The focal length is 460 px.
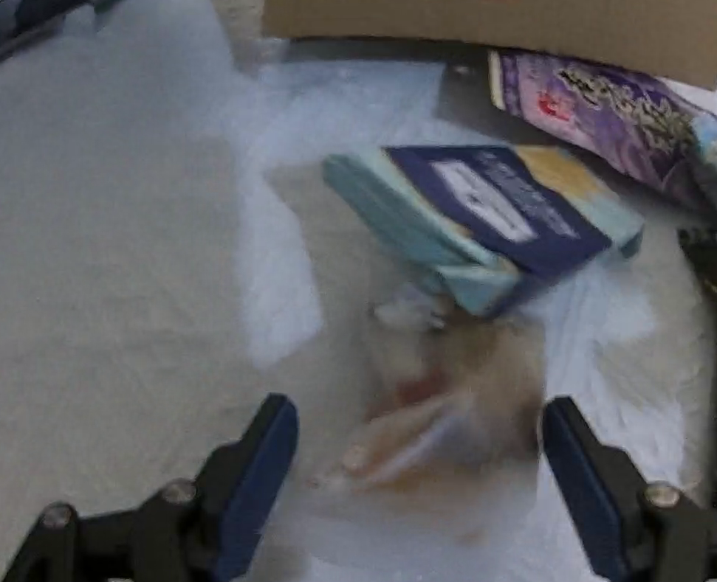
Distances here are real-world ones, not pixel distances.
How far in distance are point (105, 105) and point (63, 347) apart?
119 mm

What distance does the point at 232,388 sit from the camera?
126 mm

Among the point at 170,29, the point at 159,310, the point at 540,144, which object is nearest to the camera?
the point at 159,310

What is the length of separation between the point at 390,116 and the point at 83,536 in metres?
0.179

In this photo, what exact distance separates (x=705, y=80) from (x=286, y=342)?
0.900 ft

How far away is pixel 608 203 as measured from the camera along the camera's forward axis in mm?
145

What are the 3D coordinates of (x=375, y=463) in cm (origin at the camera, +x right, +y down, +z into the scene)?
(0.4, 4.7, 11.8)

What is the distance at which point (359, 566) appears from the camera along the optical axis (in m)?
0.105

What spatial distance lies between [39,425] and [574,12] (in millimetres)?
269

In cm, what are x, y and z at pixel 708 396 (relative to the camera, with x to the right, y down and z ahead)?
(13.0, 4.1, 13.0)

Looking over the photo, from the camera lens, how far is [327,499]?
0.114 m

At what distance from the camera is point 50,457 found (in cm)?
11.0

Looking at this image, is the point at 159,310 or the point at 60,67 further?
the point at 60,67

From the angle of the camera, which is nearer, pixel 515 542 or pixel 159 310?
pixel 515 542

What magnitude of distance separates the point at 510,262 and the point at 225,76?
6.35 inches

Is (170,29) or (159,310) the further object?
(170,29)

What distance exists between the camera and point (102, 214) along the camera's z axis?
0.151m

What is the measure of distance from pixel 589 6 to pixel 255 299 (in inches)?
7.70

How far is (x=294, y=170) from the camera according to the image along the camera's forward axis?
0.538 ft

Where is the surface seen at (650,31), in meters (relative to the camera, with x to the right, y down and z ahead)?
(0.147, -0.138, 0.171)

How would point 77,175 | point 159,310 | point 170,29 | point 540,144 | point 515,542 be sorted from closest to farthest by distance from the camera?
point 515,542
point 159,310
point 77,175
point 540,144
point 170,29

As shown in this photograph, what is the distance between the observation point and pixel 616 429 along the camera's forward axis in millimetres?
124

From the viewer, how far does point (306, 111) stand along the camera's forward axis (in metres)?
0.180
